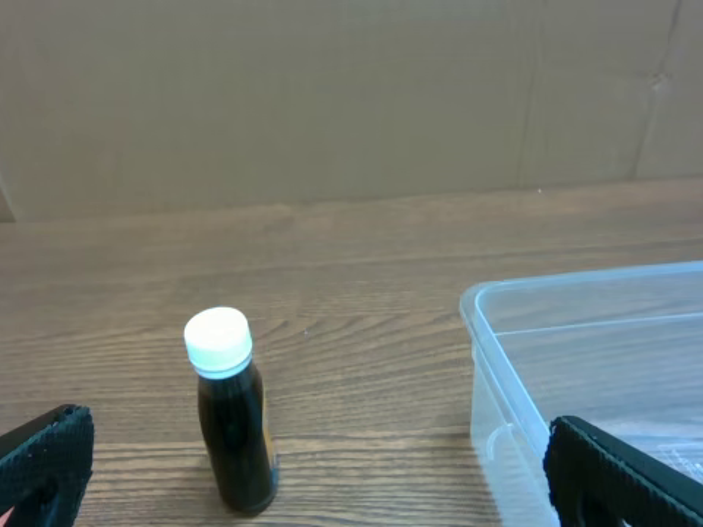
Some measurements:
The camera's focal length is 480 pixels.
Question: Sideways move to line up with the box near 640,349, please. Round it. Tell me briefly.
Answer: Around 19 centimeters to the right.

Question: How far to go forward till I'm level with the box near 640,349? Round it. Tell me briefly.
Answer: About 16 centimeters, forward only.

